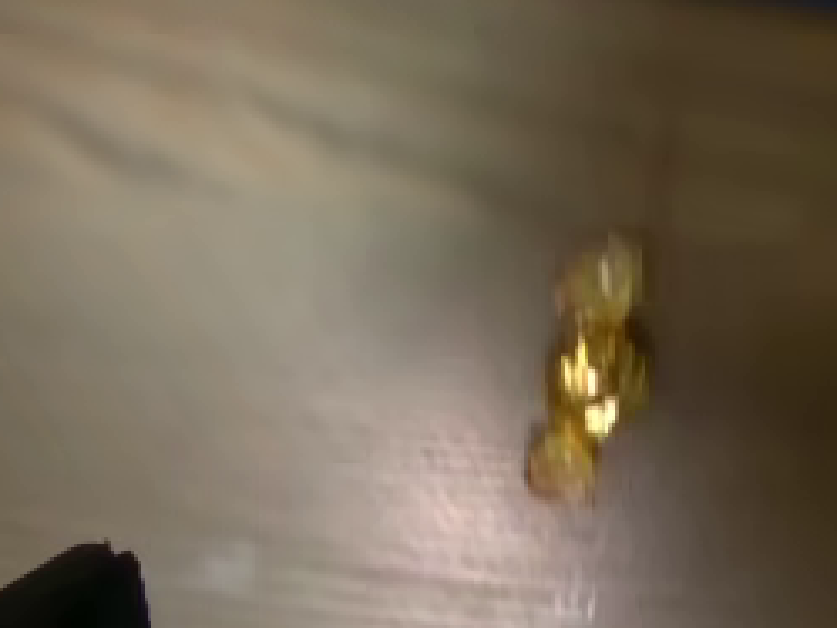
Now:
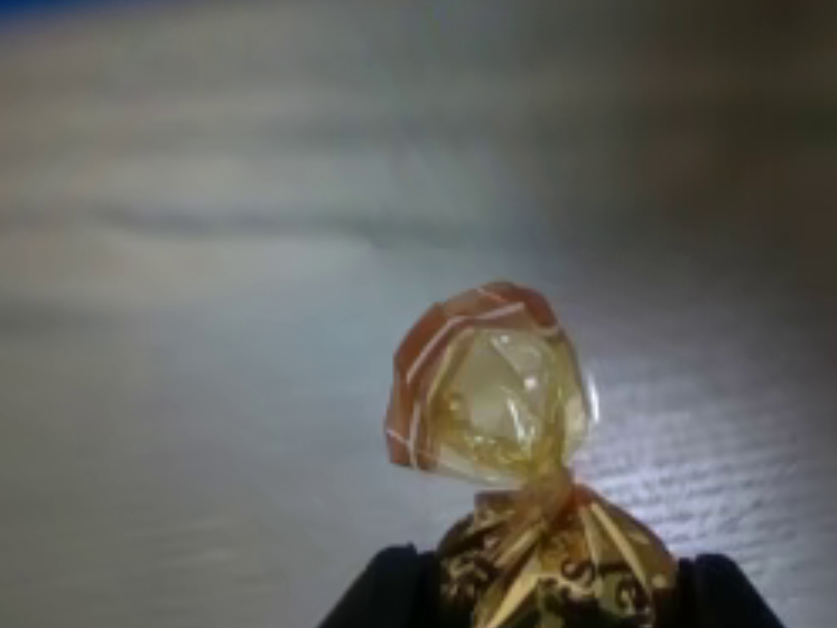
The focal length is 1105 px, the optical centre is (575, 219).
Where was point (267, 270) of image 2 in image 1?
[382, 191]
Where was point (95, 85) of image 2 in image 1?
out of view
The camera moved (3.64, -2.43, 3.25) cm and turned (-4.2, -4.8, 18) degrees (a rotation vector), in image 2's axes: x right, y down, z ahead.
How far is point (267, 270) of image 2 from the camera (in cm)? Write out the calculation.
Match in image 1: (382, 191)
Lens distortion: small
Without the rotation = (382, 191) rotated by (4.2, 4.8, -18) degrees = (463, 158)
Shift in x = 463 - 267 = 196 px
Pixels from centre = 463 - 575 = -112 px
Depth = (focal length * move right - pixels from centre * move ahead) / shift = (1105 * 3.64 - (-112) * 3.25) / 196 = (4022.2 - (-364)) / 196 = 4386.2 / 196 = 22.4 cm
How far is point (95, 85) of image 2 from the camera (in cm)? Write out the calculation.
Match in image 1: out of view, so can't triangulate
Estimated depth ~ 22.3 cm
